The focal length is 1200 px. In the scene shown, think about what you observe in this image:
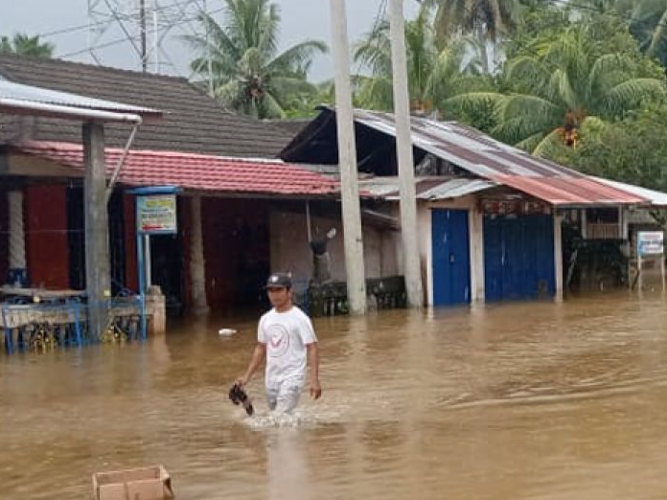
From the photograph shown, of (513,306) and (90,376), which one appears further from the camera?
(513,306)

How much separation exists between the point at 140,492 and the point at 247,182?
52.7ft

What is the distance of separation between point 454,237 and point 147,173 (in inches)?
301

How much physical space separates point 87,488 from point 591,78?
121ft

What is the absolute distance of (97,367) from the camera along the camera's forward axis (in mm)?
16025

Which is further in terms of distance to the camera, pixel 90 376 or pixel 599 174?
pixel 599 174

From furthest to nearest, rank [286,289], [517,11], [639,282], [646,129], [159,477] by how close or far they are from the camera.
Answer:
[517,11], [646,129], [639,282], [286,289], [159,477]

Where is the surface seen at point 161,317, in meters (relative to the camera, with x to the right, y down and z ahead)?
(-2.87, 1.13, 20.37)

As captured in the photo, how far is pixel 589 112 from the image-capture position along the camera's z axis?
43.0 meters

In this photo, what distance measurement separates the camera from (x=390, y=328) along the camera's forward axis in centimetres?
2063

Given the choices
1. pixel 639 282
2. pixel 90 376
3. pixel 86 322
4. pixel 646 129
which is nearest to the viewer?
pixel 90 376

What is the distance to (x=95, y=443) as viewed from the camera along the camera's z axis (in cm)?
1018

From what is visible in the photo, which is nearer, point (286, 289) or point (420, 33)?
point (286, 289)

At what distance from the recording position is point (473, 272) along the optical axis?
89.4 feet

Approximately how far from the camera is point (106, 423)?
37.1 ft

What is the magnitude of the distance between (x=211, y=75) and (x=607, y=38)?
16247 mm

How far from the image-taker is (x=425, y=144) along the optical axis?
1086 inches

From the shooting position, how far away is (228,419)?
36.6 ft

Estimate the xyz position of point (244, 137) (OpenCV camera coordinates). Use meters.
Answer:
(-2.11, -2.70, 29.17)

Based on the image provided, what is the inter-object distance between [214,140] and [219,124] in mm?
1210

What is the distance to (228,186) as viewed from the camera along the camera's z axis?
22.1 metres

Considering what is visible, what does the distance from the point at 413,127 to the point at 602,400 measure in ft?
63.1

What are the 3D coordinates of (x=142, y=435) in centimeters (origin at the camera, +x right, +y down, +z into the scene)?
(-165, 161, 1055)
